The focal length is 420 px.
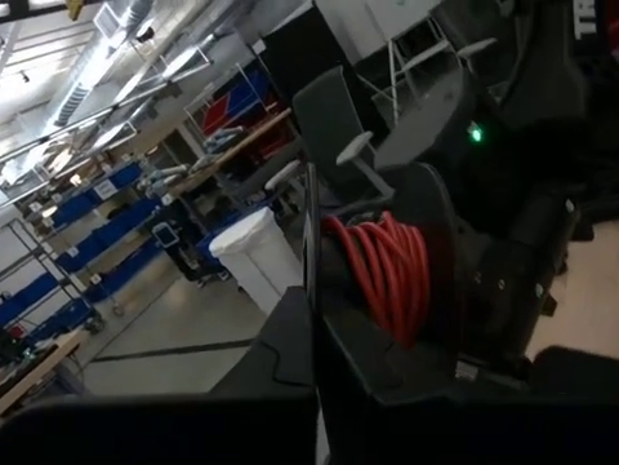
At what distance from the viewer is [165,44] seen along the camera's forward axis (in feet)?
17.57

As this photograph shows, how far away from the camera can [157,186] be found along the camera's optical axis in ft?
12.33

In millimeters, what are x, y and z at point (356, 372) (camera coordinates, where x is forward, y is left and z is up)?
(66, -7, -22)

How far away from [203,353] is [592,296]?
2.71m

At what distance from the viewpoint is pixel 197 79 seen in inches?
234.78

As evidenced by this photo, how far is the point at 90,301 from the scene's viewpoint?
4.88 meters

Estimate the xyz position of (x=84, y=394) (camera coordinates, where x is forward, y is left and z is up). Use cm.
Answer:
(213.3, 120.3, -86.5)

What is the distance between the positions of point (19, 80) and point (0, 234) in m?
1.78

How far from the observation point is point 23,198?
506.3cm

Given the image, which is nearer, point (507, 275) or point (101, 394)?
point (507, 275)

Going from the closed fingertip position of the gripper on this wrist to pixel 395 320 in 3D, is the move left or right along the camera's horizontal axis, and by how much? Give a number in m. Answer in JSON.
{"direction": "right", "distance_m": 0.021}

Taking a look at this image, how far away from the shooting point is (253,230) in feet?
7.93

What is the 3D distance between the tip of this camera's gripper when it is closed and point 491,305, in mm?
143

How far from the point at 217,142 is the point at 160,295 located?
6.880 feet

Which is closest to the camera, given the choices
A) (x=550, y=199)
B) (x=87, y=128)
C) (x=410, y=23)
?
(x=550, y=199)

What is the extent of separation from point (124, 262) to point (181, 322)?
6.577 ft

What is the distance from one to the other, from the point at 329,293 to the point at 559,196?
0.696 feet

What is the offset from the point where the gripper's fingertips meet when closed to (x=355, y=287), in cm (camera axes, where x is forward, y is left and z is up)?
(0.8, -0.9, 0.5)

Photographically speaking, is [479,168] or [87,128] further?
[87,128]

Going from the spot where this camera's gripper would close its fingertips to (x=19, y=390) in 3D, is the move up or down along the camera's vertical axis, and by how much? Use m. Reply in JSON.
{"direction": "down", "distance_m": 0.665}

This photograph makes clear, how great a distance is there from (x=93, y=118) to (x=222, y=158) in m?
3.31

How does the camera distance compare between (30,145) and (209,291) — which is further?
(30,145)

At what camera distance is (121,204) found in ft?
17.51

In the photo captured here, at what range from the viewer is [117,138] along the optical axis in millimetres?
5822

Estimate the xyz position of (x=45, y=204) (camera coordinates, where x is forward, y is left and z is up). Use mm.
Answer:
(5165, 3418, 359)

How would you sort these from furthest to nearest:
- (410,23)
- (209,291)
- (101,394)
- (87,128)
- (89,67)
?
(87,128)
(89,67)
(410,23)
(209,291)
(101,394)

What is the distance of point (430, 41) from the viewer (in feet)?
15.31
